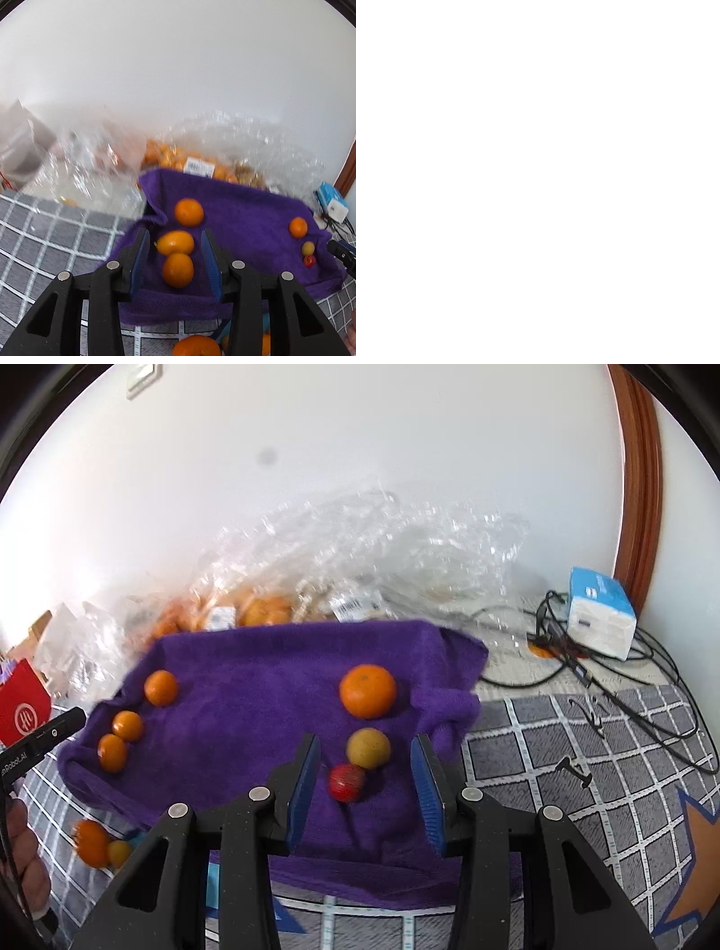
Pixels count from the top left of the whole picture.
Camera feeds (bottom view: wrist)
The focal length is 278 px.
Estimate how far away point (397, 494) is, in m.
0.313
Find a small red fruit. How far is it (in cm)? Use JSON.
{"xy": [346, 782], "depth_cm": 14.9}
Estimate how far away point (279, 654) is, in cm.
26.9
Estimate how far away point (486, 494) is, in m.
0.297
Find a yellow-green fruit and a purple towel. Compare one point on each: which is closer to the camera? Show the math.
Yellow-green fruit: pixel (369, 749), depth ≈ 16.3 cm
Purple towel: pixel (251, 679), depth ≈ 25.5 cm
Compare the depths: 16.3 < 25.5
Answer: yellow-green fruit
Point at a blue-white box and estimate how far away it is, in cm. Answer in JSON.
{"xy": [600, 612], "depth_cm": 21.6}
